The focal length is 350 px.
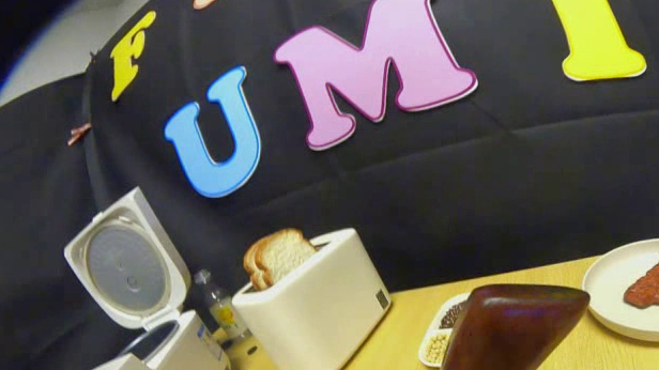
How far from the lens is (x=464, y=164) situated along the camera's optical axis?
1.792 feet

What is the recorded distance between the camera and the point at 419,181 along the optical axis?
1.946 feet

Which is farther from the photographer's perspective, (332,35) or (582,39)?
(332,35)

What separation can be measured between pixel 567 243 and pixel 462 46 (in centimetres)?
43.3

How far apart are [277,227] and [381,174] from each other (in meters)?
0.294

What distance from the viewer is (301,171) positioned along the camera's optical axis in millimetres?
720

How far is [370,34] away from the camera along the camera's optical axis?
23.24 inches

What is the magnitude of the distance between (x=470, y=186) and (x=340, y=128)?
0.272 m

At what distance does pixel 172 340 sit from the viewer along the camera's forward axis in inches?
16.65

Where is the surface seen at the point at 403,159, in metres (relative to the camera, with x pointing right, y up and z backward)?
(0.129, 0.051, -0.601)

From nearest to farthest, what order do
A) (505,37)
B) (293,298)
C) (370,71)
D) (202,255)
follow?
(293,298), (505,37), (370,71), (202,255)

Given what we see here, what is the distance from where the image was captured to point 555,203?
0.476 metres

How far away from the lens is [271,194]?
0.775m

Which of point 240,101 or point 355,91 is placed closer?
point 355,91

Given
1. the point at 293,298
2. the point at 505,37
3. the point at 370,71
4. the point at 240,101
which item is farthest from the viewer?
the point at 240,101

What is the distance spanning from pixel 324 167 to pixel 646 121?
594 mm

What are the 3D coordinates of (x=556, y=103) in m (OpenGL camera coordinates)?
(0.338, 0.172, -0.452)

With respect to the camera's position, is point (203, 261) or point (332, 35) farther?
point (203, 261)

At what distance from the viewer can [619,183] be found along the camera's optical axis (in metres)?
0.413

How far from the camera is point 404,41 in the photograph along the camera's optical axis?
561 mm

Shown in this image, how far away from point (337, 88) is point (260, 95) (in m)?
0.195

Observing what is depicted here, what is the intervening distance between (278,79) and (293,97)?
66 millimetres

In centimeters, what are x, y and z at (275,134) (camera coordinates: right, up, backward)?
(-12.2, 12.6, -73.6)
